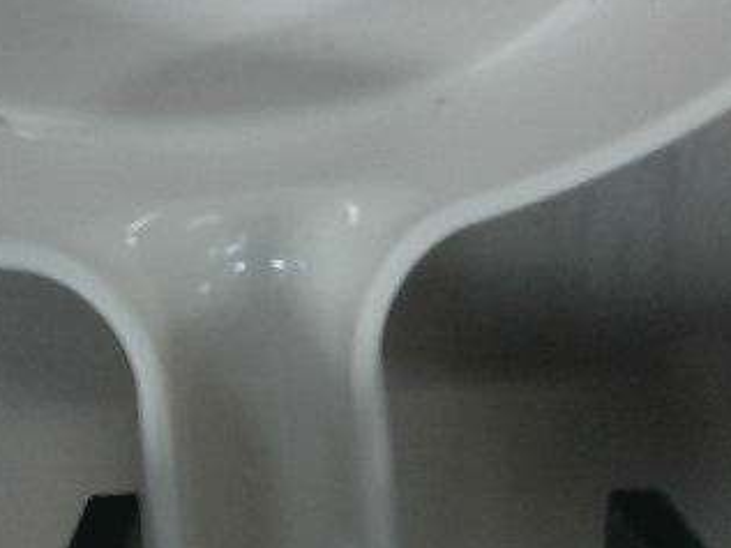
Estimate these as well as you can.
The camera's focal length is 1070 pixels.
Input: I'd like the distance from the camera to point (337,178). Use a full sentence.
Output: As far as I can tell, point (337,178) is 166 mm from the camera.
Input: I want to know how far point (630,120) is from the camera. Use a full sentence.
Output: In this image, the depth of point (630,120) is roughly 152 mm.
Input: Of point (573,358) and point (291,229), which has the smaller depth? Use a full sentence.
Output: Between point (291,229) and point (573,358), the nearer to the camera turns out to be point (291,229).
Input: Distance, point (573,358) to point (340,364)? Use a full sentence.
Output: The estimated distance from point (340,364) to point (573,358) is 60 mm.
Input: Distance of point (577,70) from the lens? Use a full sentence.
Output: The distance between the lens and point (577,70) is 169 mm.
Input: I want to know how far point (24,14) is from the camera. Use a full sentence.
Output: From the lens, point (24,14) is about 179 mm away.
